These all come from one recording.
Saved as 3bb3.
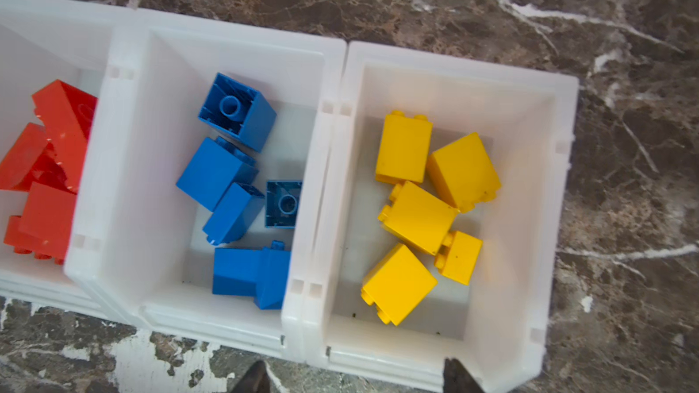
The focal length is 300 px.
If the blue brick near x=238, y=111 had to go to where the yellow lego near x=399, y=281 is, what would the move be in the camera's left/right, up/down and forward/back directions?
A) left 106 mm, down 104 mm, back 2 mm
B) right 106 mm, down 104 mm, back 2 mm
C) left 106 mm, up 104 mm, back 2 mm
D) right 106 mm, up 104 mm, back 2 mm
B
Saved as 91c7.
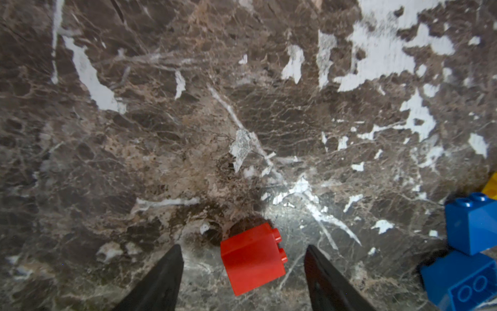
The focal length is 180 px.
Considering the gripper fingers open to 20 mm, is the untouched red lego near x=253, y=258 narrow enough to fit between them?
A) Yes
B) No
B
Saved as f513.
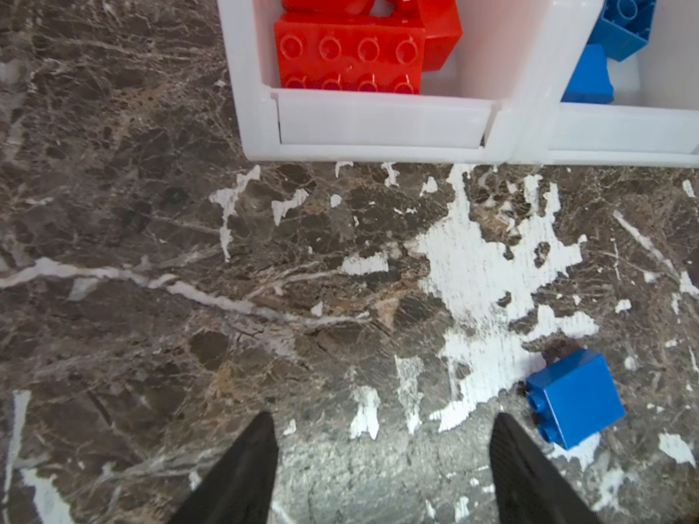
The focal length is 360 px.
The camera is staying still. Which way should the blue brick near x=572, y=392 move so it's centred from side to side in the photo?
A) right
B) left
B
